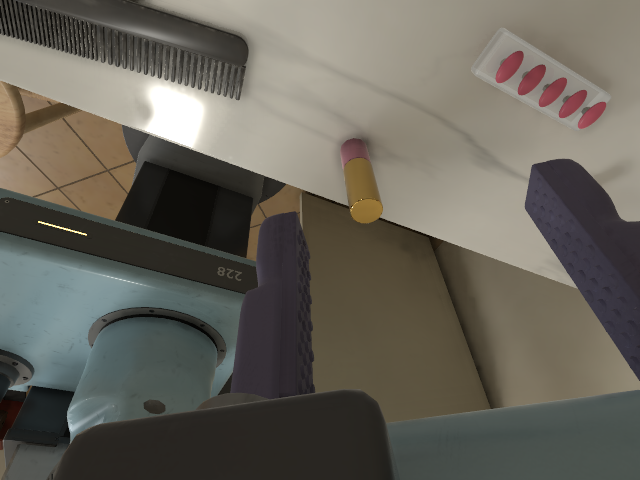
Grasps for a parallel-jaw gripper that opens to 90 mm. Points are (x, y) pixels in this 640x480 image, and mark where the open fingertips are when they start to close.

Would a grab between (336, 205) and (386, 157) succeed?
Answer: Yes

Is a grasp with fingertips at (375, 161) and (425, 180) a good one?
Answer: No

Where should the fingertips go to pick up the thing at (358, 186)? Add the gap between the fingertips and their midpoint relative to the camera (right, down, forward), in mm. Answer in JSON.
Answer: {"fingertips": [[329, 189], [392, 174]], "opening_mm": 44, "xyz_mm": [28, -39, 270]}

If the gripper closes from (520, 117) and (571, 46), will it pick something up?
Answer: Yes

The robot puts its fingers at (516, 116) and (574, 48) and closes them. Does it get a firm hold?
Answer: Yes

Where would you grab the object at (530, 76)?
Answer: [[512, 115], [572, 44]]

